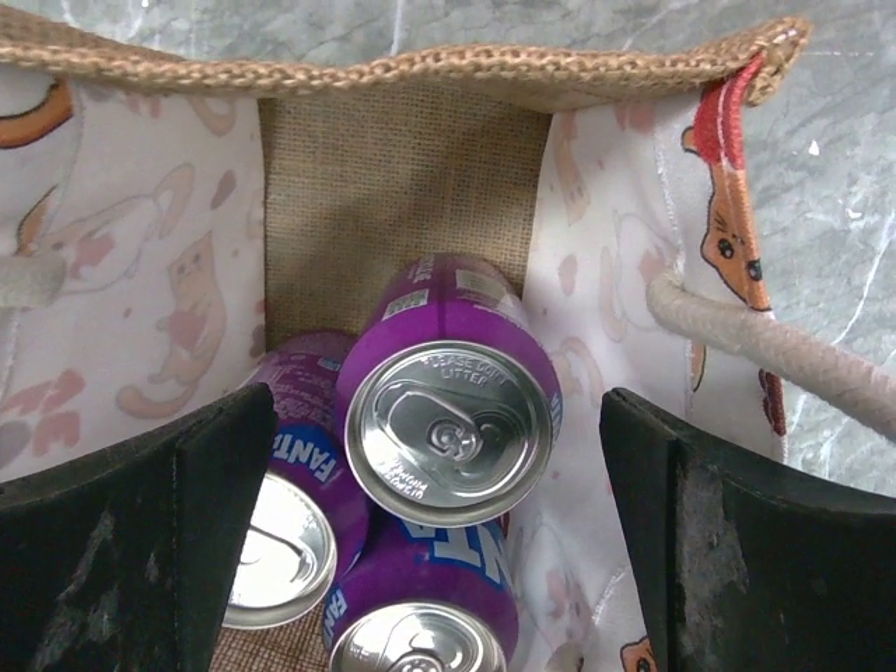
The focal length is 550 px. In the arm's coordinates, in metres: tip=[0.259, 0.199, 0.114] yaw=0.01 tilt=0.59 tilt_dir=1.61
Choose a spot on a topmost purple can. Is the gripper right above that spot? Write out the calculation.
Topmost purple can: pixel (448, 420)
Going straight down, the gripper lands at: (447, 394)
Error right in the picture ≈ 0.001 m
Error up in the picture ≈ -0.003 m
Picture right, in the arm's axes = (cos(yaw), sin(yaw)) = (cos(0.01), sin(0.01)) = (1.000, 0.010)
Picture up, in the arm's axes = (-sin(yaw), cos(yaw)) = (-0.010, 1.000)
Move = error right × picture right + error up × picture up = 0.001 × (1.000, 0.010) + (-0.003) × (-0.010, 1.000) = (0.001, -0.003) m
New position = tip + move = (0.259, 0.199) + (0.001, -0.003) = (0.260, 0.196) m
Distance to move = √(0.001² + (-0.003)²) = 0.003 m
Lined up (within 0.02 m)? 0.003 < 0.02, so yes
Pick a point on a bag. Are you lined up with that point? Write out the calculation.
Bag: pixel (406, 168)
Going straight down, the gripper lands at: (447, 394)
Error right in the picture ≈ -0.021 m
Error up in the picture ≈ 0.059 m
Picture right, in the arm's axes = (cos(yaw), sin(yaw)) = (cos(0.01), sin(0.01)) = (1.000, 0.010)
Picture up, in the arm's axes = (-sin(yaw), cos(yaw)) = (-0.010, 1.000)
Move = error right × picture right + error up × picture up = -0.021 × (1.000, 0.010) + 0.059 × (-0.010, 1.000) = (-0.022, 0.059) m
New position = tip + move = (0.259, 0.199) + (-0.022, 0.059) = (0.237, 0.258) m
Distance to move = √((-0.022)² + 0.059²) = 0.063 m
Lined up (within 0.02 m)? 0.063 ≥ 0.02, so no
